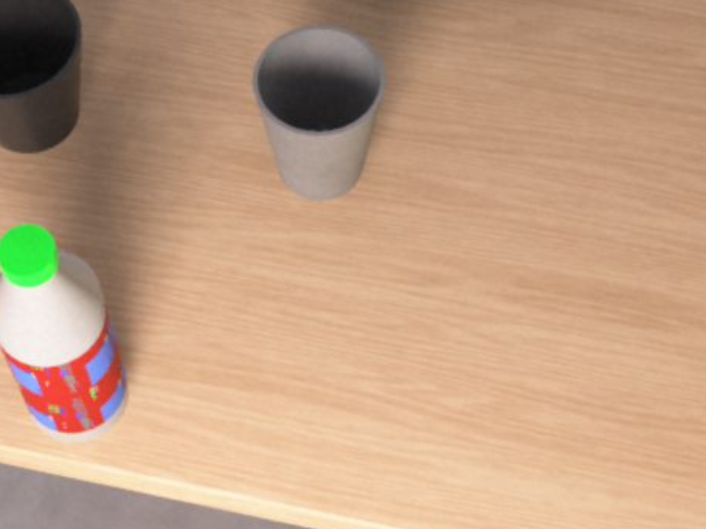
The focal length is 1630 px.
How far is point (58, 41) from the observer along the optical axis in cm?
105.6

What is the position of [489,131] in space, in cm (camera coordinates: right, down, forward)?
(8.9, -8.8, 107.6)

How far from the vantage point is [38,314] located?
84.2cm

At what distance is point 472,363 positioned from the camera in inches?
39.38

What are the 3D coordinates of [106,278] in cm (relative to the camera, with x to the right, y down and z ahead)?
(-15.6, 0.9, 102.5)

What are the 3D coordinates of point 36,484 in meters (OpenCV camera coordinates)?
(-0.342, 0.239, 1.755)

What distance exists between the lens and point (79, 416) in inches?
37.03

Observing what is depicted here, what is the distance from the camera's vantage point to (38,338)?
2.794 feet

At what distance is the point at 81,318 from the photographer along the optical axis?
858mm

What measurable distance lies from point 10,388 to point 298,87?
0.261 metres

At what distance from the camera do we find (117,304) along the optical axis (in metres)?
1.017

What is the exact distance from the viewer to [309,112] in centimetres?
105.8

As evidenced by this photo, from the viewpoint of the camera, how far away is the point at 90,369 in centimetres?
89.9
